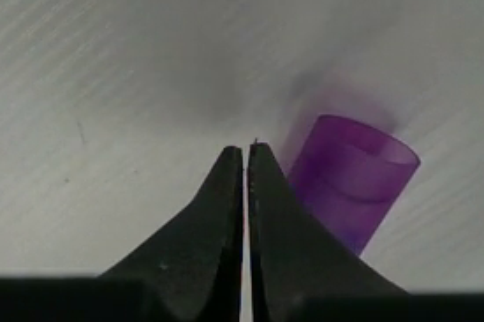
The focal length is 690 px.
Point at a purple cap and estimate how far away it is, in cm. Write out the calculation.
Position in the image: (351, 171)
Edges: (302, 147), (392, 207)
Span in the image = √((392 - 302)² + (207 - 147)²) = 108 px
True span ≈ 2.6 cm
Depth = focal length × true span / span in the image = 690 × 2.6 / 108 = 16.6 cm
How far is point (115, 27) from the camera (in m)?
0.15
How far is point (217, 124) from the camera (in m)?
0.16
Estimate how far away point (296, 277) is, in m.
0.08
